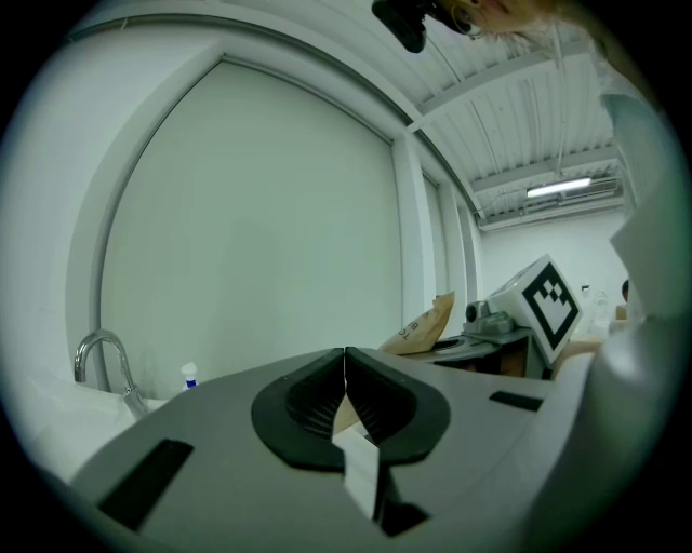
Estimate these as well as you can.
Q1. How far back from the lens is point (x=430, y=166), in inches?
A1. 58.1 inches.

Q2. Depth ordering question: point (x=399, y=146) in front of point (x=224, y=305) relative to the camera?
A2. No.

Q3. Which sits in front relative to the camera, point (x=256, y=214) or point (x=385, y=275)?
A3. Point (x=256, y=214).

